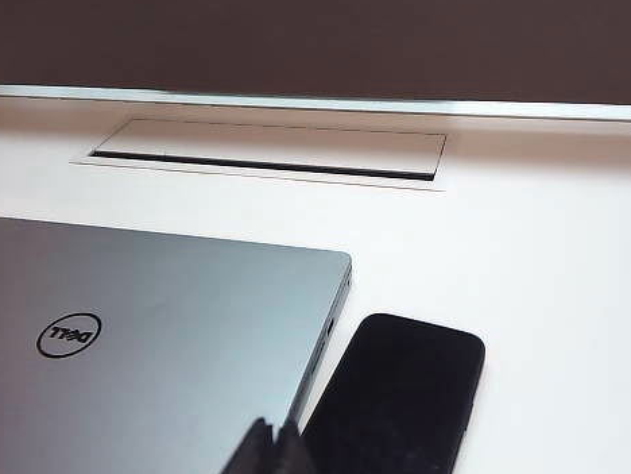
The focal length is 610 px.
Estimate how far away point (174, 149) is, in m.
0.66
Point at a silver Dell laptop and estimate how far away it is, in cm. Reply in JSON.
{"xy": [104, 365], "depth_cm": 37.5}
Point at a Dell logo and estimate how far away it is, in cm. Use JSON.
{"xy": [74, 331], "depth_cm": 40.1}
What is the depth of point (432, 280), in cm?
44.4
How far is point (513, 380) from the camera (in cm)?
36.2
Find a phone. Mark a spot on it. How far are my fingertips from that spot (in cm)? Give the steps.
Where the fingertips would meet: pixel (278, 446), depth ≈ 9.6 cm
Phone: pixel (386, 426), depth ≈ 32.9 cm
Forward = object depth − fingertip depth = 32.9 − 9.6 = 23.3 cm
Right of the fingertips ≈ 3.6 cm
Down from the fingertips ≈ 8.0 cm
Total distance = √(forward² + right² + down²) = √(23.3² + 3.6² + 8.0²) = 24.9 cm
